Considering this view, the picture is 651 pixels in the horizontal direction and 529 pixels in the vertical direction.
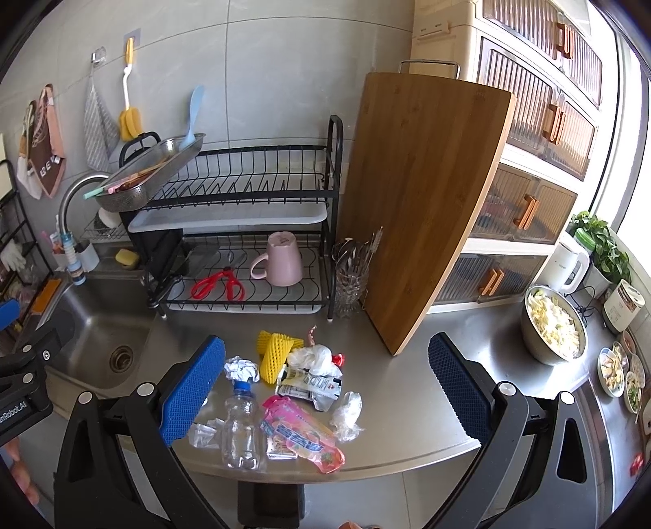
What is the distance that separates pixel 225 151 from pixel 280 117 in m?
0.150

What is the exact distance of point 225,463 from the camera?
29.6 cm

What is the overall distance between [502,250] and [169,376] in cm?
59.7

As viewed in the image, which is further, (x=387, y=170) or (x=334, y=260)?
(x=334, y=260)

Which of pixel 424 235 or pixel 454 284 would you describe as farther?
pixel 454 284

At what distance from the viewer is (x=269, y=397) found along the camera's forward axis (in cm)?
38.7

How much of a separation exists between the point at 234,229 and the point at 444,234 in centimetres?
53.8

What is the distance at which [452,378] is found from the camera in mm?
85

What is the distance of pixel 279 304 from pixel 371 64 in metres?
0.546

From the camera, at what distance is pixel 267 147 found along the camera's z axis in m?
0.515

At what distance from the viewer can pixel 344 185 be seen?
0.595 meters

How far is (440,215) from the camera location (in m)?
0.325

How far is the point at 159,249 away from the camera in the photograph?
49.8cm

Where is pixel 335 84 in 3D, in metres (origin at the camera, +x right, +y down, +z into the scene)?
(0.022, -0.392, 0.432)

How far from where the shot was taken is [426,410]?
0.390 meters

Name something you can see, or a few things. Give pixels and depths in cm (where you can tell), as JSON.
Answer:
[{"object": "empty clear bottle", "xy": [240, 427]}, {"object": "black dish rack", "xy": [252, 252]}, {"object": "foil ball", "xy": [242, 370], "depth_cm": 40.0}, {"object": "pink mug", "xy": [281, 260], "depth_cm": 52.8}, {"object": "pink snack wrapper", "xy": [303, 438], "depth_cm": 31.7}, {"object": "steel counter", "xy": [407, 407], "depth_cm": 39.7}]

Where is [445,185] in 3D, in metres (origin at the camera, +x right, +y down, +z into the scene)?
(0.166, -0.113, 0.304)

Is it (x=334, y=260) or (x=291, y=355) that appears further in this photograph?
(x=334, y=260)
